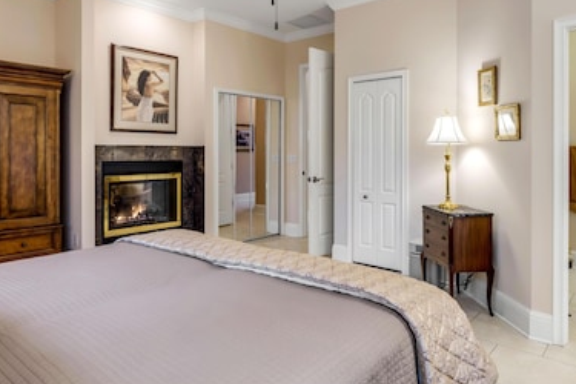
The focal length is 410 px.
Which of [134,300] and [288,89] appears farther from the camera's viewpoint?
[288,89]

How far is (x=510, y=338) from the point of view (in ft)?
9.12

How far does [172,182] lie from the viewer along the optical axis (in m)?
4.71

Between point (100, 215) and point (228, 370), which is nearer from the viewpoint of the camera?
point (228, 370)

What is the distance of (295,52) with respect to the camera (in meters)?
5.72

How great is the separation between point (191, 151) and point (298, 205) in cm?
177

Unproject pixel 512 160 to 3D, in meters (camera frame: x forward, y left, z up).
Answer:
(2.94, -1.61, 0.23)

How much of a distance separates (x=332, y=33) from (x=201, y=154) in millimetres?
2341

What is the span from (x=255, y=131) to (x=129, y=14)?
218 centimetres

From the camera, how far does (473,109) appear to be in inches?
134

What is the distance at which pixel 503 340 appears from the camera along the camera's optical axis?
2.76 metres

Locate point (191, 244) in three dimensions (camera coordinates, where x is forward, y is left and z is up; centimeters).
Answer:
(225, 52, -28)

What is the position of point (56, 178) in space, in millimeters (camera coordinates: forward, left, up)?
(3804, 2129, 132)

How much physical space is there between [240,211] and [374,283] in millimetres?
4198

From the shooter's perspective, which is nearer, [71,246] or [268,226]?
[71,246]

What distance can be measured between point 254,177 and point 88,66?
8.54 ft

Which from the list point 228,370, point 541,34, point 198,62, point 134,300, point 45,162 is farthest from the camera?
point 198,62

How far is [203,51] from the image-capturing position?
477 centimetres

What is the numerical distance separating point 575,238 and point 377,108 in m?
2.44

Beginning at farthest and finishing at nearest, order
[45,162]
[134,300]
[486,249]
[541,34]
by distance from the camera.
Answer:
[45,162]
[486,249]
[541,34]
[134,300]

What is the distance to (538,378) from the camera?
2.31 metres

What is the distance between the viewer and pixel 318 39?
17.9 feet

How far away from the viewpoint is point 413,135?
3947 mm
